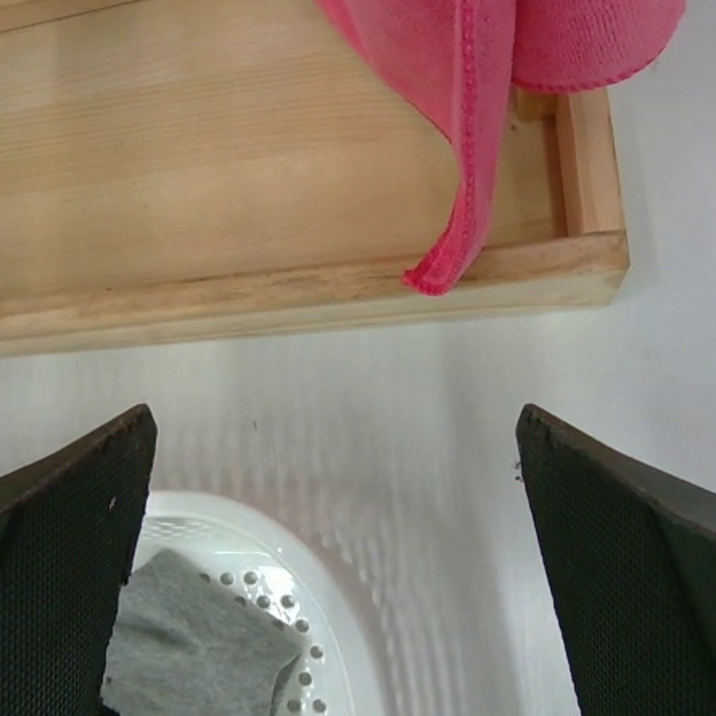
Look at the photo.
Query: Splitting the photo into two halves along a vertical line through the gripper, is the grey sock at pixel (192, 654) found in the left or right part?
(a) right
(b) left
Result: (b) left
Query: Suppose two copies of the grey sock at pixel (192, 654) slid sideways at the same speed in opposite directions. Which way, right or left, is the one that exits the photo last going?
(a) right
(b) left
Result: (a) right
